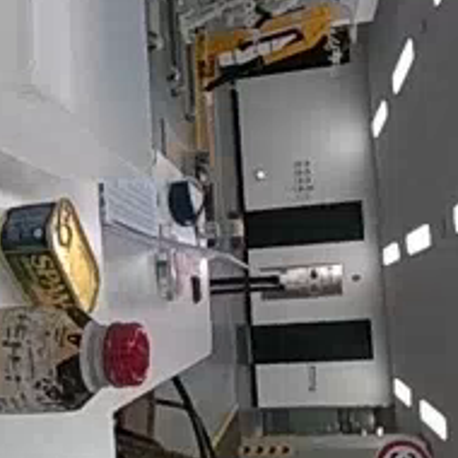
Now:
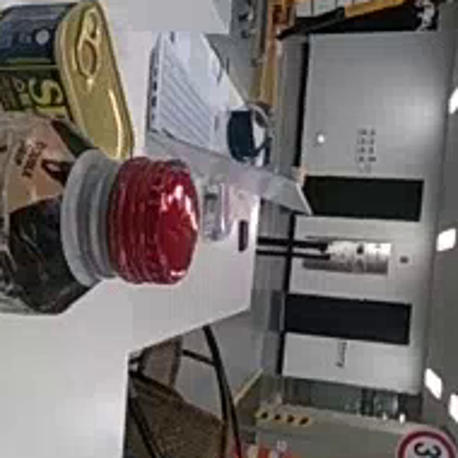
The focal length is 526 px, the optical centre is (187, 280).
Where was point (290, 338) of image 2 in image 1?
[260, 370]
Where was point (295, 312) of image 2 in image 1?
[261, 343]
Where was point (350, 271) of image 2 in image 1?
[307, 296]
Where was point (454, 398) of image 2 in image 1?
[423, 404]
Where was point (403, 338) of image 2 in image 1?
[368, 353]
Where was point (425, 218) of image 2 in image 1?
[368, 235]
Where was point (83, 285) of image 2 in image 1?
[91, 392]
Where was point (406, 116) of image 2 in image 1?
[335, 145]
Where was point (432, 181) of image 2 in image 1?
[369, 201]
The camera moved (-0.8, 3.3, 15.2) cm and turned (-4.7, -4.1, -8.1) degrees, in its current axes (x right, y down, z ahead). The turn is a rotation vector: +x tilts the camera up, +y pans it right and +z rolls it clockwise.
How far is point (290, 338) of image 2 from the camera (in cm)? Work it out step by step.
In image 1: (260, 370)
Lens distortion: small
Without the rotation = (260, 370) rotated by (4.7, 4.1, 8.1) degrees = (287, 339)
Disparity in x = 287 - 290 = -3 px, too small to triangulate
Depth by eye ≈ 827.8 cm
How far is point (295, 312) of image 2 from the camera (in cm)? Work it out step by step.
In image 1: (261, 343)
Lens distortion: small
Without the rotation = (261, 343) rotated by (4.7, 4.1, 8.1) degrees = (292, 313)
Disparity in x = 292 - 295 = -3 px, too small to triangulate
Depth by eye ≈ 824.7 cm
